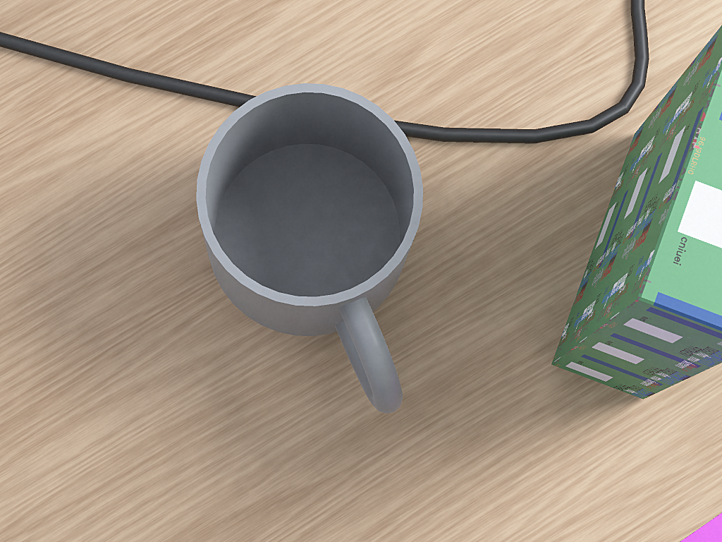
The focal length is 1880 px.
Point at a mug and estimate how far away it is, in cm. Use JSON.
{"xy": [313, 219], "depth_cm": 68.2}
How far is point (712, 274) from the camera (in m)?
0.51
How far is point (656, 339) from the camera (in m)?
0.56
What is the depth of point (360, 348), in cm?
61.0
